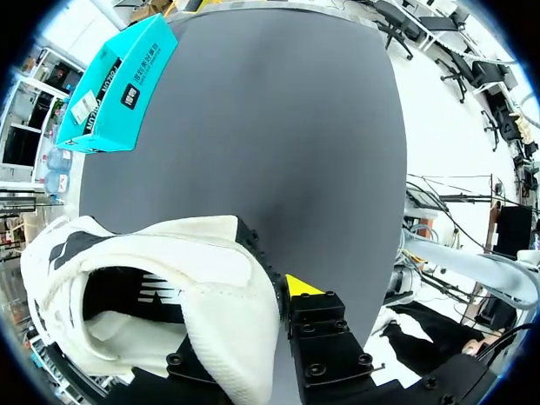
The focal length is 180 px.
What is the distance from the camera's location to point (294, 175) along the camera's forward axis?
1.195 feet

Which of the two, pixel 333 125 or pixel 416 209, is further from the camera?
pixel 416 209

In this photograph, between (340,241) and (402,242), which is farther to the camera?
(402,242)

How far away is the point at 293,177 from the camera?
1.195 feet

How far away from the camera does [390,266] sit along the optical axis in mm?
355

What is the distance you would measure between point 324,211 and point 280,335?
31.8 cm

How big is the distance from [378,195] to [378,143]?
123mm

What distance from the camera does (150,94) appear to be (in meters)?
0.368

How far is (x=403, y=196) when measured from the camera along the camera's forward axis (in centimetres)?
35.6

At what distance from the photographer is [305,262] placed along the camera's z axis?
363 millimetres

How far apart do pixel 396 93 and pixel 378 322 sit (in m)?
1.596

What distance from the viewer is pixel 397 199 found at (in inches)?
14.04

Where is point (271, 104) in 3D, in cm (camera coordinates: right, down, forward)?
(0.4, -21.7, 36.6)

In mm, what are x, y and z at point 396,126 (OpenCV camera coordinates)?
(321, -196, 358)

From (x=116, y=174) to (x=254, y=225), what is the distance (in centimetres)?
41.8

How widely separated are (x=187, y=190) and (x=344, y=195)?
334mm

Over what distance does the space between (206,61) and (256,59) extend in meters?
0.139

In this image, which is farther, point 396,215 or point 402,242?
point 402,242

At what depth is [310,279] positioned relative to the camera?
36.2 cm

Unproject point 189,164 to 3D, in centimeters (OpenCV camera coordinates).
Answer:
(-17.7, -8.3, 36.9)

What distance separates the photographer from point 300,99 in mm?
365
